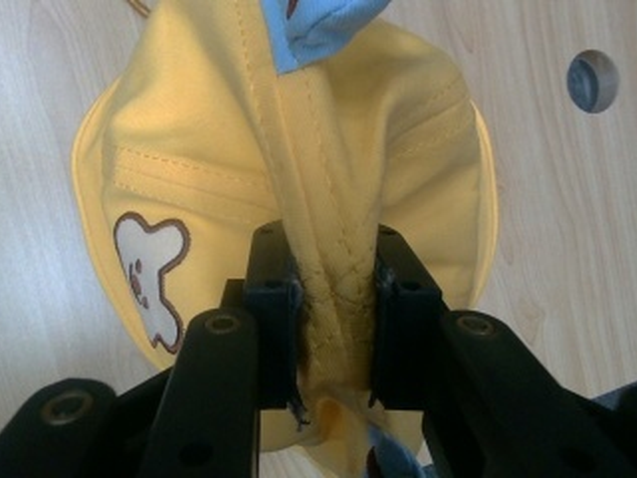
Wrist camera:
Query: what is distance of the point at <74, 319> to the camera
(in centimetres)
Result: 25.9 centimetres.
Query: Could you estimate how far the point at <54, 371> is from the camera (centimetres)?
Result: 25.7 centimetres.
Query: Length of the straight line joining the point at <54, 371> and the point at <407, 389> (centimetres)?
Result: 25.7 centimetres.
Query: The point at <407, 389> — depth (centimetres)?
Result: 8.4 centimetres.
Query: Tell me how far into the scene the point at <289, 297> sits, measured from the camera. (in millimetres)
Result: 78 millimetres.
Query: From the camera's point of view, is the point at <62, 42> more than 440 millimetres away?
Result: No.
